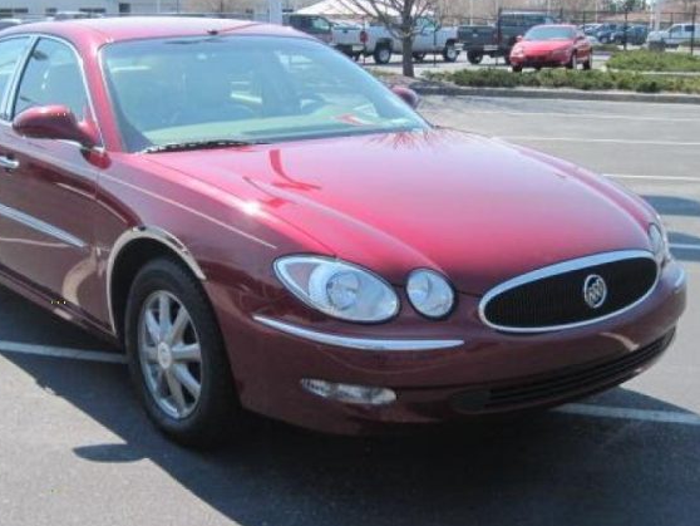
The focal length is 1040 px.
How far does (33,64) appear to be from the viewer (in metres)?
5.27

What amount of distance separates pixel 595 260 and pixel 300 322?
1084 mm

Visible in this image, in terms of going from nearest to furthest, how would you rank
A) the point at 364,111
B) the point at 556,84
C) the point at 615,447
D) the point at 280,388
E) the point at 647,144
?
the point at 280,388 → the point at 615,447 → the point at 364,111 → the point at 647,144 → the point at 556,84

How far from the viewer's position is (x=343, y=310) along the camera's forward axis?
3402mm

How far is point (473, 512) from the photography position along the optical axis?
3.64 metres

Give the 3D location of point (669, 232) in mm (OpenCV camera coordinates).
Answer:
(2468, -235, 8158)

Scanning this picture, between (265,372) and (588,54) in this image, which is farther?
(588,54)

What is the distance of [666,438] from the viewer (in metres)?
4.28

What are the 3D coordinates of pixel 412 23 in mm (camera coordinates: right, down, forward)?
(1488, -5747, 24872)

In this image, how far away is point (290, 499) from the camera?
3.71 m

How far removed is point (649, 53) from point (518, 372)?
114 ft

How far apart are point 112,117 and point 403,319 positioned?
1.86m

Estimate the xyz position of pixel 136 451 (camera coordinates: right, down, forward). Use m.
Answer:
(-0.84, 0.74, 4.07)

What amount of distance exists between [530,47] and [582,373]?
88.7ft

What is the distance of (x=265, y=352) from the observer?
3534mm

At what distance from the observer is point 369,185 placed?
3.97 m

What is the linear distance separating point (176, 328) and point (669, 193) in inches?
281

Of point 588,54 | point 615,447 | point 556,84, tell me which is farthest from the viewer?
point 588,54

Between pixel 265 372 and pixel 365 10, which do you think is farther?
pixel 365 10

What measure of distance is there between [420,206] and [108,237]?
135cm

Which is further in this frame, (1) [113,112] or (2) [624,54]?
(2) [624,54]

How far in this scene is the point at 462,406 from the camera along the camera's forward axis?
11.2 feet

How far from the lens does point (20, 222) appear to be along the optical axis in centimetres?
499
